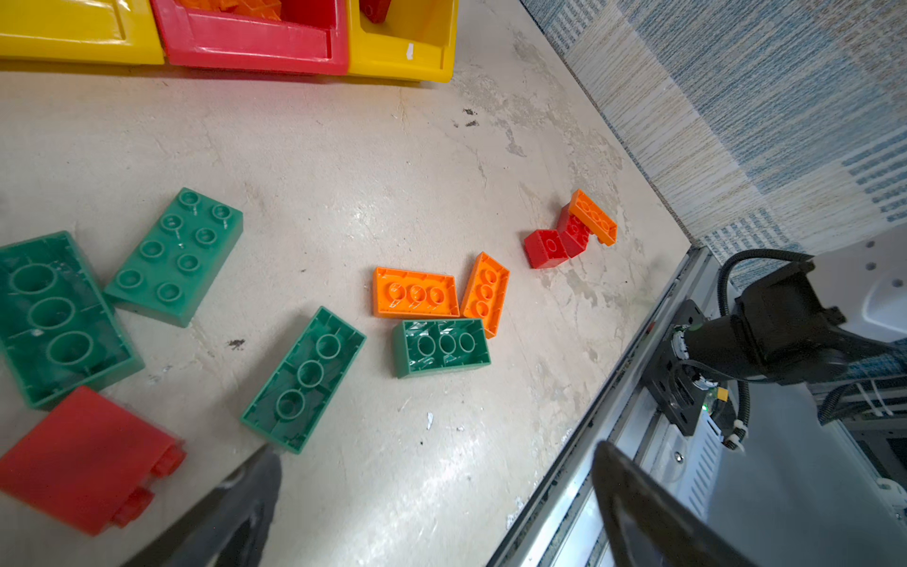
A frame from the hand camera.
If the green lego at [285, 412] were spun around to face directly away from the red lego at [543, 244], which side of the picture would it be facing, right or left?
Left.
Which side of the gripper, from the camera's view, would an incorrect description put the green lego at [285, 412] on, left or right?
Right.
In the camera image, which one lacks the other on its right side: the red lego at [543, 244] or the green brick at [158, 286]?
The red lego.
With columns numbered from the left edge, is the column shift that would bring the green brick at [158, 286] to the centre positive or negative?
Positive.
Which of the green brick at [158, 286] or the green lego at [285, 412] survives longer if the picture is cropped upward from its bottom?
The green brick.
